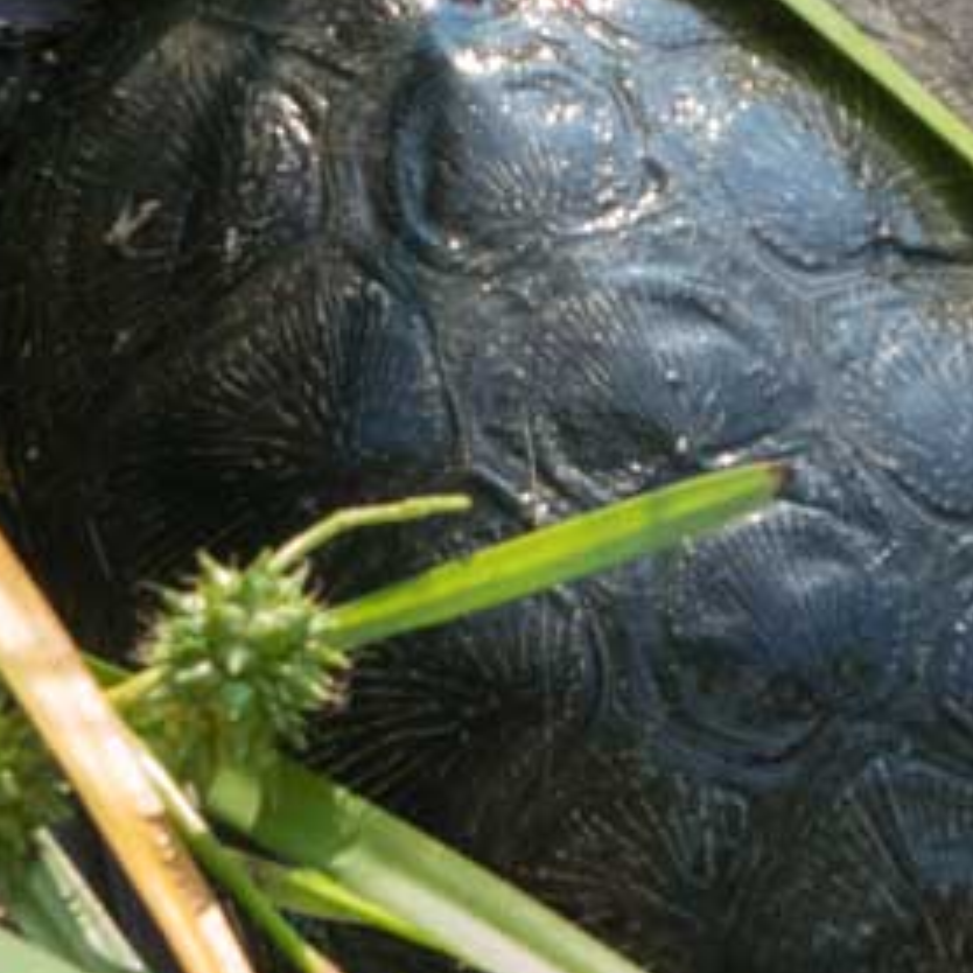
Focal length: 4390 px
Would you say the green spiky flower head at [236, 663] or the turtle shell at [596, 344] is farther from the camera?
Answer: the turtle shell
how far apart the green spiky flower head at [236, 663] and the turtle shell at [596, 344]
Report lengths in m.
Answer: 0.086 metres
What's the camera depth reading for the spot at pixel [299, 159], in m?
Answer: 0.482 metres
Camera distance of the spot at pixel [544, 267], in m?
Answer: 0.467 metres
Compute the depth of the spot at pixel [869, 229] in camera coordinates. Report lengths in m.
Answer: 0.472 metres
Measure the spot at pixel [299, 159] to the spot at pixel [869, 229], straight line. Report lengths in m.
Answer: 0.063 metres
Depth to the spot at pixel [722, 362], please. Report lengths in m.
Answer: 0.460 metres
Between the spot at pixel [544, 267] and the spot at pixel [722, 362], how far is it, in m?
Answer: 0.022 metres
